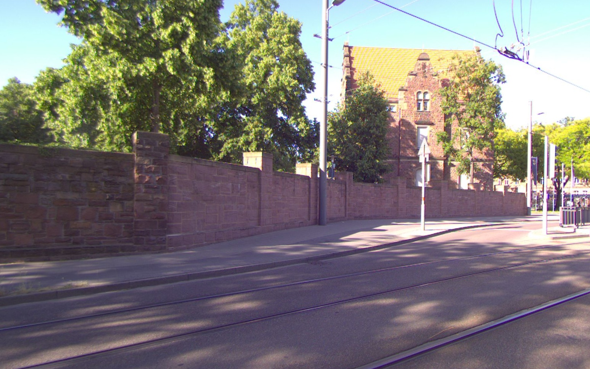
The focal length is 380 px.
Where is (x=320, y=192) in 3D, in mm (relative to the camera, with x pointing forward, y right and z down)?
(16995, 1171, 348)

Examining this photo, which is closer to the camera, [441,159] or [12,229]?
[12,229]

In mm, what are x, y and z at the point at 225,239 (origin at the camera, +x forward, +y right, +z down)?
(11059, -1983, 1528)

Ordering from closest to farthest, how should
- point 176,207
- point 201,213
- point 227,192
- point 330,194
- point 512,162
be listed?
point 176,207 < point 201,213 < point 227,192 < point 330,194 < point 512,162

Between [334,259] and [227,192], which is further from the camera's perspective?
[227,192]

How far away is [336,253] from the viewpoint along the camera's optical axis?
32.6 ft

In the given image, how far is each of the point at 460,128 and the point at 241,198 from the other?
107ft

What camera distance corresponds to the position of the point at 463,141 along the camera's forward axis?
3675 centimetres

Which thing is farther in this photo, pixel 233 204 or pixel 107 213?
pixel 233 204

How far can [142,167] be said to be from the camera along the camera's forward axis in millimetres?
9136

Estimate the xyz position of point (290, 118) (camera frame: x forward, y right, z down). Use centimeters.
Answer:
(3230, -29, -536)

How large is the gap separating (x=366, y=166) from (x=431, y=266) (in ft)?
56.8

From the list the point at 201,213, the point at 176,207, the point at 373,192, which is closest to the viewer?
the point at 176,207

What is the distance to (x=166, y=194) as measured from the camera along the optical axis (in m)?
9.46

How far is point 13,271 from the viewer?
23.1 feet

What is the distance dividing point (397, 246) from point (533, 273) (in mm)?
4294

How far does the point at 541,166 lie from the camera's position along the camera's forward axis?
596 inches

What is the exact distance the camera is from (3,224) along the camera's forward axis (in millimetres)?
8019

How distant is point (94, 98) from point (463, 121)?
33733 millimetres

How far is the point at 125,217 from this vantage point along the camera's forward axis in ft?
29.6

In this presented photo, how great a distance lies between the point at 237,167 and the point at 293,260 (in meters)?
4.28

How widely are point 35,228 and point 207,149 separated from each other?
30.6 meters

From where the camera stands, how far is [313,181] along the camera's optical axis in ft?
56.2
